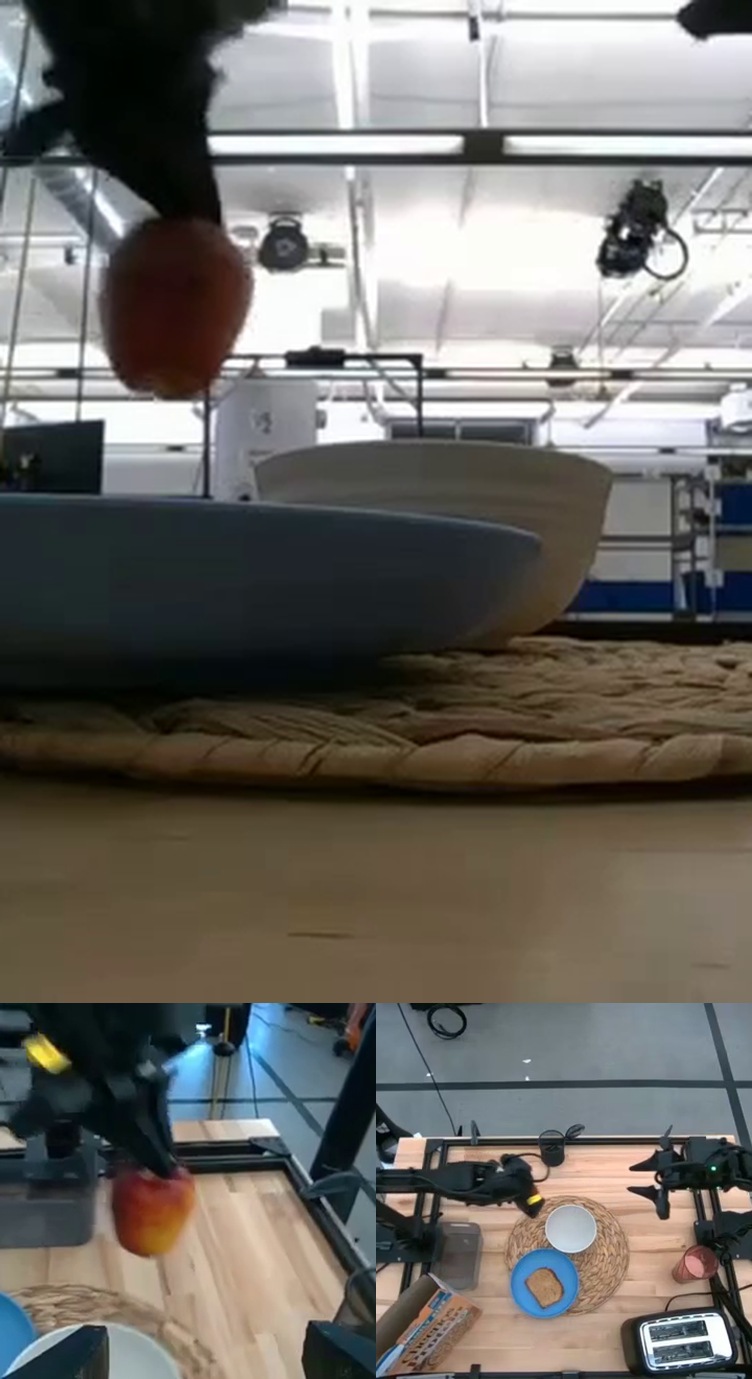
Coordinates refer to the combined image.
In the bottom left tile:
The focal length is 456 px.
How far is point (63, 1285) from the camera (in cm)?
55.2
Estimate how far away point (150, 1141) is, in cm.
33.3
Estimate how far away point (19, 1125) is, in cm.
28.3
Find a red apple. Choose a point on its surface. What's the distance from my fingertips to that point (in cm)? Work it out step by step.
Where the fingertips would meet: pixel (213, 1333), depth ≈ 10.9 cm
Red apple: pixel (152, 1211), depth ≈ 36.0 cm
Ahead = object depth - fingertip depth = 36.0 - 10.9 = 25.1 cm
Right of the fingertips ≈ -2.4 cm
Down from the fingertips ≈ -5.4 cm
Total distance = √(ahead² + right² + down²) = √(25.1² + (-2.4)² + (-5.4)²) = 25.8 cm
